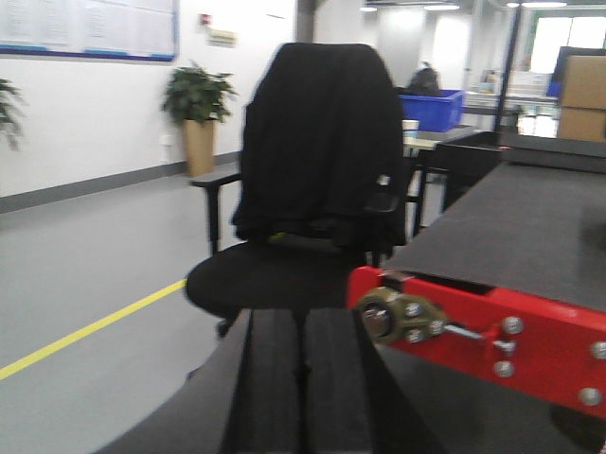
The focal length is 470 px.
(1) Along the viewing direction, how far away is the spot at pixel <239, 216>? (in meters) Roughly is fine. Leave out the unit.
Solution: 1.61
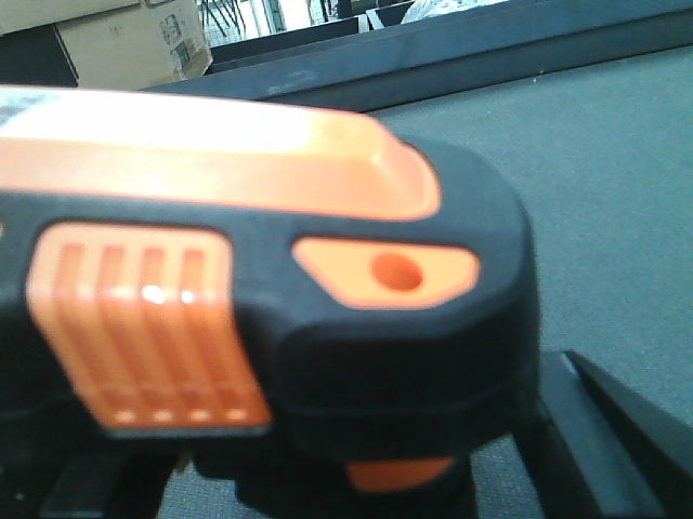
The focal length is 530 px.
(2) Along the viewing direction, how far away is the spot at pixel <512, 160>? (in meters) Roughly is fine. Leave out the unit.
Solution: 0.44
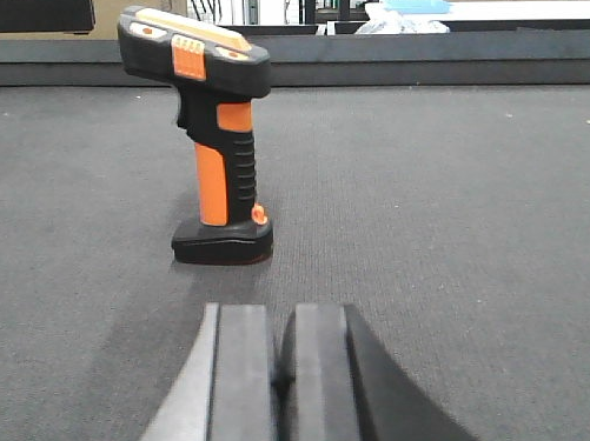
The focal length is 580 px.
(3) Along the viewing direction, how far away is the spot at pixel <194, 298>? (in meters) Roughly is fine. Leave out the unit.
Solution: 0.40
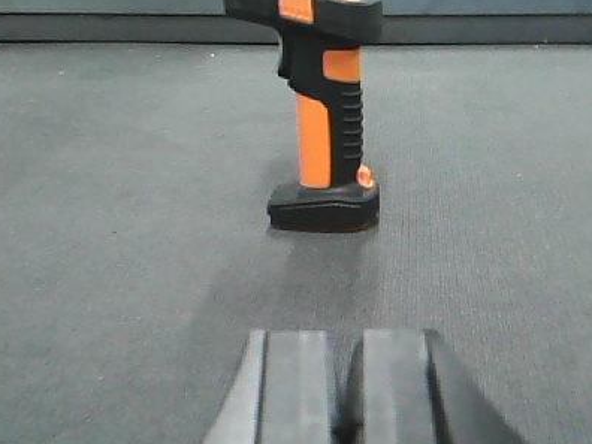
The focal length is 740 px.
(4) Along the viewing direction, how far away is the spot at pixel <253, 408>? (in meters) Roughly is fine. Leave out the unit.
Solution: 0.10
